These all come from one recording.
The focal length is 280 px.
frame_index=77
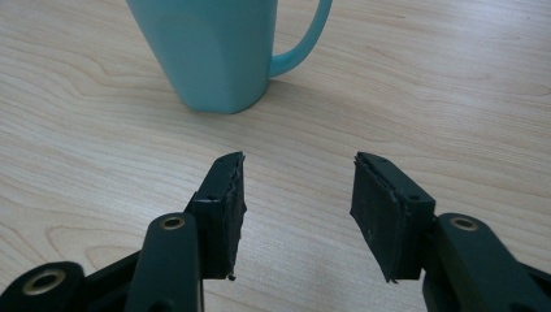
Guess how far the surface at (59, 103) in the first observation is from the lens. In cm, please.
20.9
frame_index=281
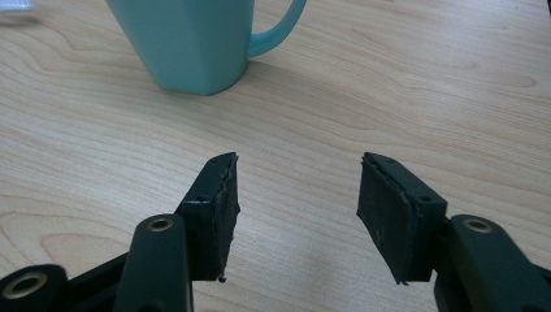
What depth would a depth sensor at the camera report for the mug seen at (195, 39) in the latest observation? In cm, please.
15.0
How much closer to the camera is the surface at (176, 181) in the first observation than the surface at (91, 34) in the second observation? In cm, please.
4.4
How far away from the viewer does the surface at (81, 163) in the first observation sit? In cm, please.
18.0
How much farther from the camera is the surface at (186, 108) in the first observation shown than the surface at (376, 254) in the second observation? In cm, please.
6.4
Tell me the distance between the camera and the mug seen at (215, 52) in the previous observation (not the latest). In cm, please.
15.6
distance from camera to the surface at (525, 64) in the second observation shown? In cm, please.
21.9
